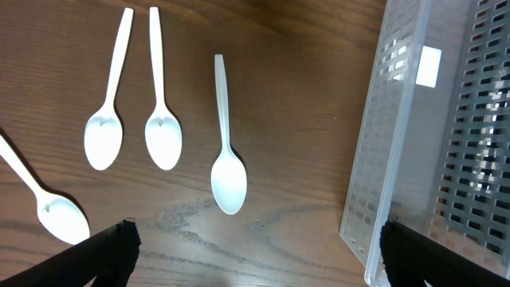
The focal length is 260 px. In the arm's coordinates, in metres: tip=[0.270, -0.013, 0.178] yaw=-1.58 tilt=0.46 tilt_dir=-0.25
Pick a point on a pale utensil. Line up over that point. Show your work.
Pale utensil: at (229, 183)
Where the gripper would land: (235, 172)
Gap right in the image ~ -0.008 m
Gap up in the image ~ -0.012 m
Image right, in the arm's axes = (cos(yaw), sin(yaw)) = (cos(-1.58), sin(-1.58)) = (-0.009, -1.000)
Image up, in the arm's axes = (-sin(yaw), cos(yaw)) = (1.000, -0.009)
Move = gap right * image right + gap up * image up = -0.008 * (-0.009, -1.000) + (-0.012) * (1.000, -0.009) = (-0.012, 0.008) m
Target = tip + move = (0.270, -0.013) + (-0.012, 0.008) = (0.258, -0.005) m
Distance to move = sqrt((-0.012)**2 + 0.008**2) = 0.014 m
Lined up to begin with (within 0.02 m)? 0.014 < 0.02, so yes
